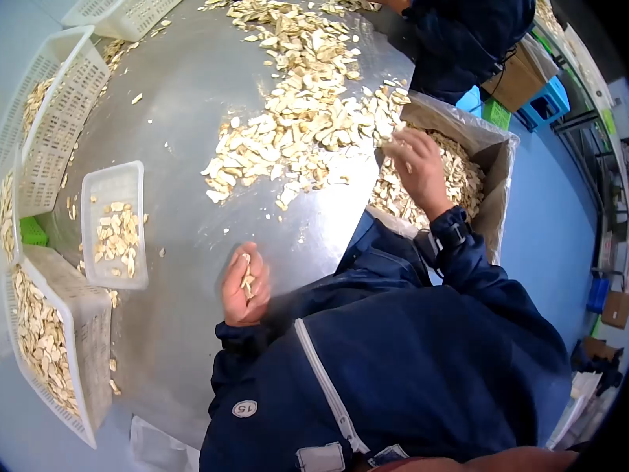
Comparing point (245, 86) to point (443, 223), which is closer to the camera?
point (443, 223)

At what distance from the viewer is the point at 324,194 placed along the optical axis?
1.379 ft

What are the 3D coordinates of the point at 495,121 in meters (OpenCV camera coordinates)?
(1.201, -0.705, 1.106)

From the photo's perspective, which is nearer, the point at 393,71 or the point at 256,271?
the point at 256,271

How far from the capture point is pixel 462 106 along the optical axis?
67.4 cm

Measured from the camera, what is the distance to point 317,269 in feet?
1.411

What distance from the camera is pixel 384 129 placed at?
16.51 inches

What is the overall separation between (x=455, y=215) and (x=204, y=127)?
0.485 m

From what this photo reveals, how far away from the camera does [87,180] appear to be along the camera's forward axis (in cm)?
35.5

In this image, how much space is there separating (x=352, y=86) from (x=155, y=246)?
0.511 metres

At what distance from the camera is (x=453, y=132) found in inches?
24.41

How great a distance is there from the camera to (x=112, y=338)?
0.397 metres

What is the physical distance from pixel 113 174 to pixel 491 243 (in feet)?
3.062

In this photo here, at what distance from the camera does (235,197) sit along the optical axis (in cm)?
41.4

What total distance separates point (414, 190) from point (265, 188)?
10.25 inches

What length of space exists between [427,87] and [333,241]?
523 mm

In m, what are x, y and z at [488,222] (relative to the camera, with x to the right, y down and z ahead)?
(0.528, -0.034, 0.589)

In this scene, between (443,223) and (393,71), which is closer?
(443,223)

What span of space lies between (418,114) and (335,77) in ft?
1.183

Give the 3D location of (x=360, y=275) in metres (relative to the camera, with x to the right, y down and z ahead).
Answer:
(0.080, 0.068, 0.414)

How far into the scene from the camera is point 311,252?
42.8 cm
